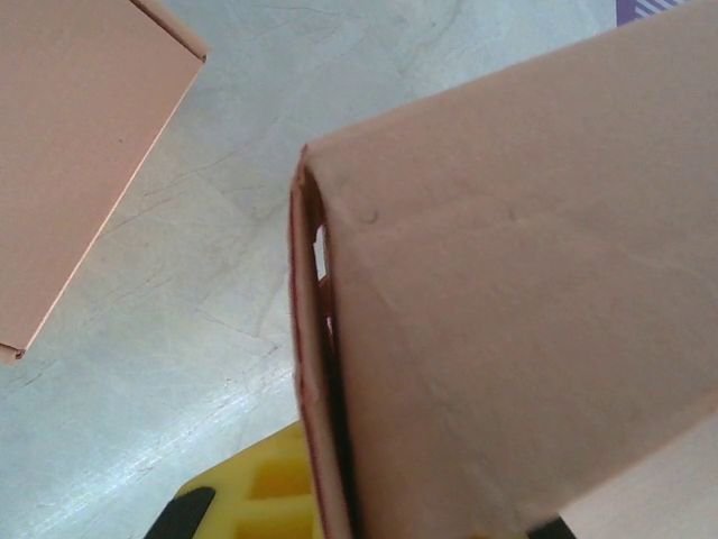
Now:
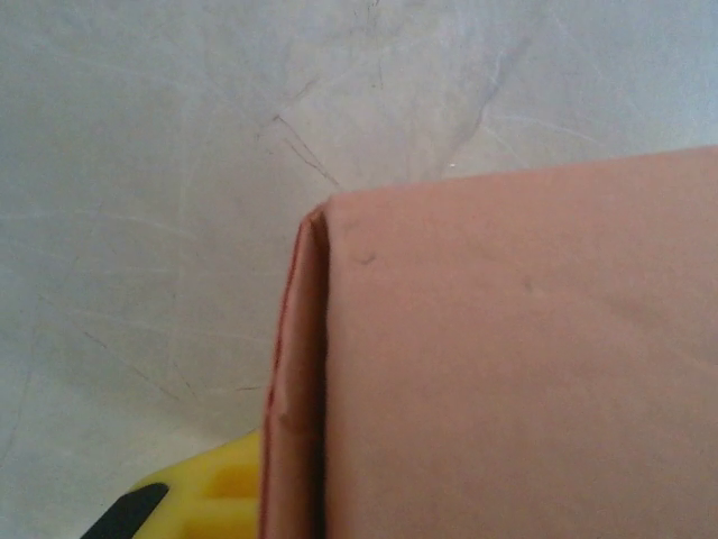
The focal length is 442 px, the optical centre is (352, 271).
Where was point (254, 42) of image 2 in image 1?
[183, 290]
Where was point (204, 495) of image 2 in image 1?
on the gripper
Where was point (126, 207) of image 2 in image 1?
[151, 353]
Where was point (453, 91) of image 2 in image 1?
[267, 274]
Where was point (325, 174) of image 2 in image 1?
[218, 322]
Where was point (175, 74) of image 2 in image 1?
[160, 309]
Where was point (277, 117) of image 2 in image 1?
[196, 310]
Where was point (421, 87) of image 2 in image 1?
[251, 278]
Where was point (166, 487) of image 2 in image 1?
on the gripper
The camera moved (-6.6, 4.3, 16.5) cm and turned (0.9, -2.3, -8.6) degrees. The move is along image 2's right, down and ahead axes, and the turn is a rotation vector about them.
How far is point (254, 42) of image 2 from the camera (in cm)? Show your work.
Match in image 1: (183, 290)
Lens distortion: small
Without the rotation = (183, 290) rotated by (-0.9, 2.3, 8.6) degrees = (201, 273)
Disparity in y = 273 - 42 = 231 px
Pixels from centre = 273 - 271 = 2 px
Depth = (focal length · move down - pixels from centre · move ahead) / disparity = (442 · 4.3 - 2 · 16.5) / 231 = (1900.6 - 33) / 231 = 1867.6 / 231 = 8.1 cm
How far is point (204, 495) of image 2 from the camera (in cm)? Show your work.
Match in image 1: it moves with the camera, so can't triangulate
Estimated depth ≈ 6.2 cm
